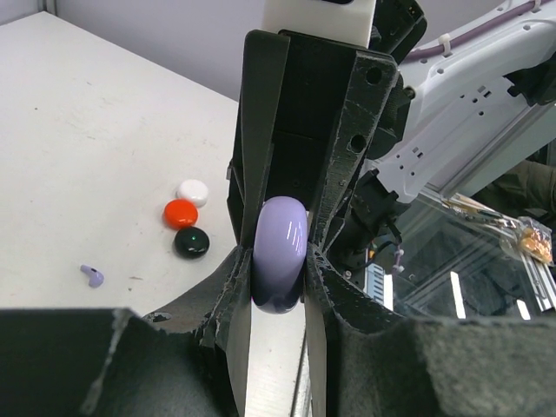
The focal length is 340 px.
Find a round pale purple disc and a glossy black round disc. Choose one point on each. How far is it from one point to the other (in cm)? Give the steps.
Round pale purple disc: pixel (281, 236), depth ≈ 12.5 cm
Glossy black round disc: pixel (192, 242), depth ≈ 46.7 cm
Gap in the image plane ≈ 12.3 cm
Depth gap = 46.7 − 12.5 = 34.2 cm
Distance = √(gap in the image plane² + depth gap²) = √(12.3² + 34.2²) = 36.3 cm
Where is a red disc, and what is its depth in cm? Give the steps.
Position in the image: (180, 212)
Edges: (163, 215), (197, 215)
Apparent size = 197 − 163 = 34 px
Actual size ≈ 4.7 cm
Distance = focal length × actual size / apparent size = 340 × 4.7 / 34 = 47.0 cm
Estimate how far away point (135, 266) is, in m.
0.436
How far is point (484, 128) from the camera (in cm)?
42.6
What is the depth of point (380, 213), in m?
0.500
